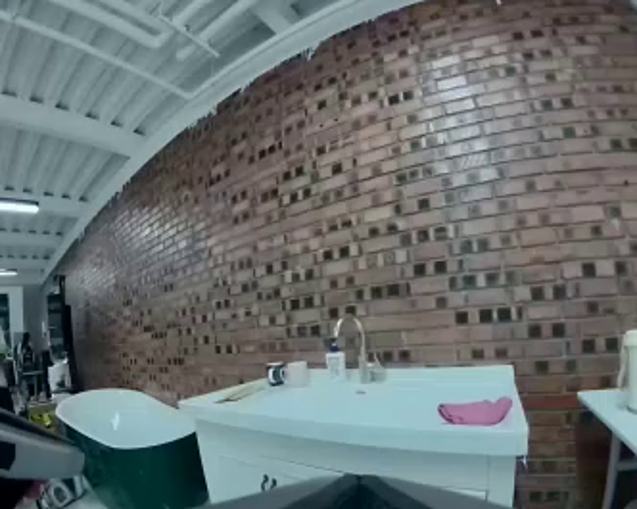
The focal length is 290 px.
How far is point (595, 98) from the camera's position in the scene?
0.757 meters

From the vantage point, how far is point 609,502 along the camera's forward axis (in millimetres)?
388

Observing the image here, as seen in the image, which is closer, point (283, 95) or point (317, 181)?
point (317, 181)

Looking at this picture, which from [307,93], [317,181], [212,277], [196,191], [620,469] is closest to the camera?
[620,469]

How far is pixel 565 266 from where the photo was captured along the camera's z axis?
2.415 ft

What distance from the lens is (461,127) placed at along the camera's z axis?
100.7 cm

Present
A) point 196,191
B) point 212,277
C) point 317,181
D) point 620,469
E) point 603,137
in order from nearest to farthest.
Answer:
point 620,469 → point 603,137 → point 317,181 → point 212,277 → point 196,191

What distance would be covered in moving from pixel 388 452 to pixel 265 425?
322mm

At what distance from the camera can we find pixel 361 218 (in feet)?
3.805

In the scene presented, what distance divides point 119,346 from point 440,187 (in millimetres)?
2715

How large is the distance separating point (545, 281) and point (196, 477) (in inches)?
76.28

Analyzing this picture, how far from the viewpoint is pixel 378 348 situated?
3.369 ft

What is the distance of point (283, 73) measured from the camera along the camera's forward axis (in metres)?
1.574

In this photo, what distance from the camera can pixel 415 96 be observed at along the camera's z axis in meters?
1.130

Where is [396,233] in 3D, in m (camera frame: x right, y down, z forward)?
(0.285, -0.085, 1.071)

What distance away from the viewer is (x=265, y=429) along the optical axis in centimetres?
64.3

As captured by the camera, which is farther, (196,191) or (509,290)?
(196,191)

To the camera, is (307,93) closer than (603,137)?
No

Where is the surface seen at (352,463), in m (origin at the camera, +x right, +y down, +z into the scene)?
(0.064, 0.463, 0.534)

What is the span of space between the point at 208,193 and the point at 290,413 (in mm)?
1441

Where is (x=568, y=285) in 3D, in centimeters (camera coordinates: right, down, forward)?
(78.0, 5.4, 71.7)

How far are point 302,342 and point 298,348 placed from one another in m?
0.034

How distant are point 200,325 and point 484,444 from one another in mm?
1586
